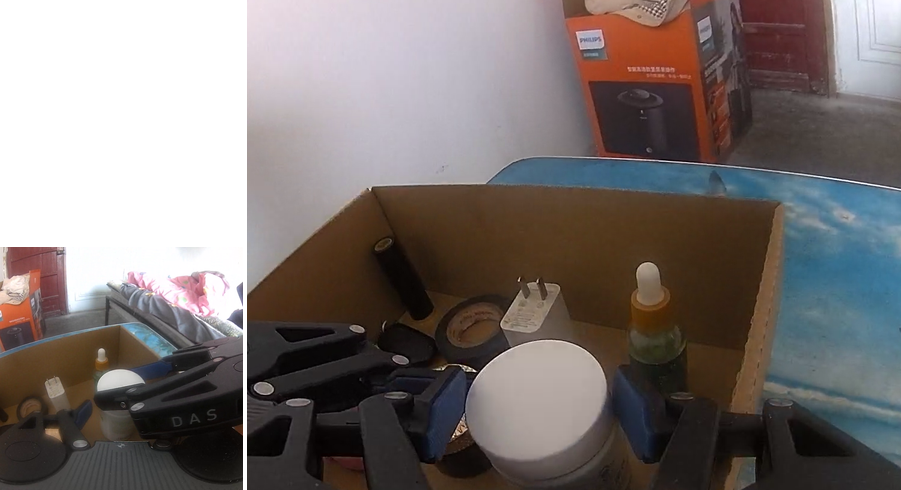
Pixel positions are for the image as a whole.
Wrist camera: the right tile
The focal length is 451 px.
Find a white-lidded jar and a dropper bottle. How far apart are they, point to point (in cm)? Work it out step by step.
White-lidded jar: at (540, 412), depth ≈ 12.8 cm
Dropper bottle: at (654, 327), depth ≈ 20.8 cm
Gap in the image plane ≈ 5.6 cm
Depth gap = 20.8 - 12.8 = 8.0 cm
Straight-line distance = √(gap in the image plane² + depth gap²) = √(5.6² + 8.0²) = 9.8 cm
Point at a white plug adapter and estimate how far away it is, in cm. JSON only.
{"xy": [537, 313], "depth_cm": 26.8}
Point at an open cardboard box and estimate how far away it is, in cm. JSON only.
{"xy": [578, 214], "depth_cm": 25.5}
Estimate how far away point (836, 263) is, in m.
0.288
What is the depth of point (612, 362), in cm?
28.2
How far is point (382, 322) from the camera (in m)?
0.361
